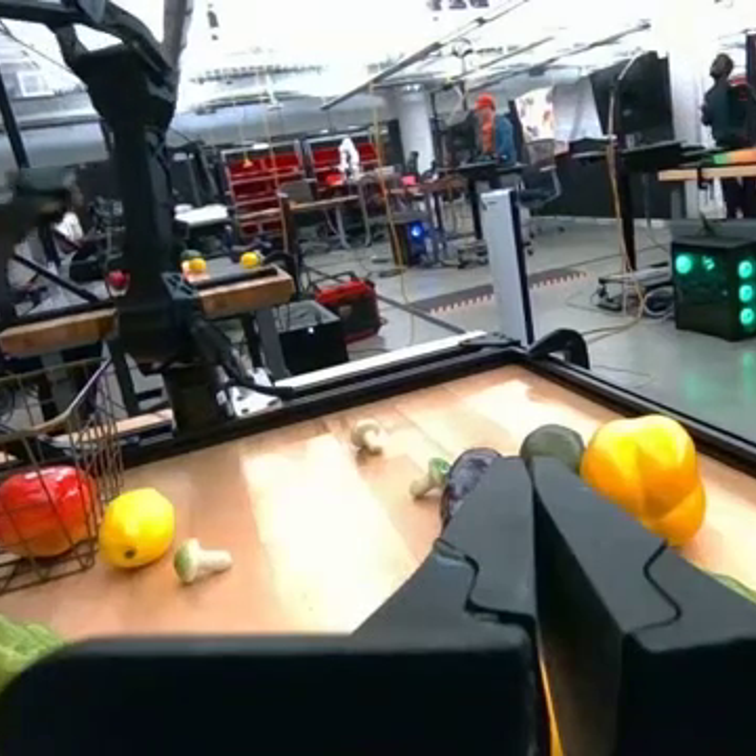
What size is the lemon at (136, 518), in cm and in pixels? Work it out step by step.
Real size: about 5.5 cm
Edge pixels: (136, 490), (136, 565)
Apparent size = 565 - 490 = 75 px
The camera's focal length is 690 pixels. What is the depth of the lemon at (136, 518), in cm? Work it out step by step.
Distance from the camera = focal length * real size / apparent size = 690 * 5.5 / 75 = 50.6 cm
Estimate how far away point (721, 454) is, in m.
0.541
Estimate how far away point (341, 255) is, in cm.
534.7
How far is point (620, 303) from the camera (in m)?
4.348
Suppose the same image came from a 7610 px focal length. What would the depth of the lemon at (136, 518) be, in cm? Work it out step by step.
Distance from the camera = focal length * real size / apparent size = 7610 * 5.5 / 75 = 558.1 cm
